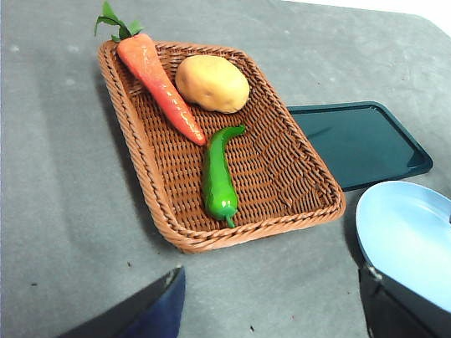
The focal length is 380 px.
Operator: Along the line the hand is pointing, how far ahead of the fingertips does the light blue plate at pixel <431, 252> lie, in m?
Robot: Roughly 0.304m ahead of the tips.
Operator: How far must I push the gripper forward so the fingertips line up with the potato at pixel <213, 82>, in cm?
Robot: Roughly 34.9cm ahead of the tips.
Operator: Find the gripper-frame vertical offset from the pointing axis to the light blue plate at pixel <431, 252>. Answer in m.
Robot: The up/down offset of the light blue plate at pixel <431, 252> from the tool axis, in gripper coordinates, is 0.152m down.
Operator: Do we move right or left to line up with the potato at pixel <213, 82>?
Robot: For the potato at pixel <213, 82>, it's left.
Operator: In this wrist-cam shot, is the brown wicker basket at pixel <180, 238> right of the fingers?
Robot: nope
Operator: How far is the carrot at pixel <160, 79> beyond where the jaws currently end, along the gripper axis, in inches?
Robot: Around 12.7in forward.
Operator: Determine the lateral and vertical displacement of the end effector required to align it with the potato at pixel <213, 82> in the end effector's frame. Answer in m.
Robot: The sideways and vertical offset from the gripper's axis to the potato at pixel <213, 82> is 0.070m left and 0.046m up.
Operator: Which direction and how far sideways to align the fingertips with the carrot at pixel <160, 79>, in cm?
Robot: 12.4cm left to line up with the carrot at pixel <160, 79>.
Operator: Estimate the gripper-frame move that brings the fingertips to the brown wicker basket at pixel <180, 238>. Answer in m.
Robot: The fingertips will meet the brown wicker basket at pixel <180, 238> after a gripper-frame move of 0.073m left, 0.060m down and 0.153m forward.
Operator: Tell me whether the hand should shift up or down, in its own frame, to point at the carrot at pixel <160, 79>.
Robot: In gripper coordinates, the vertical direction toward the carrot at pixel <160, 79> is up.
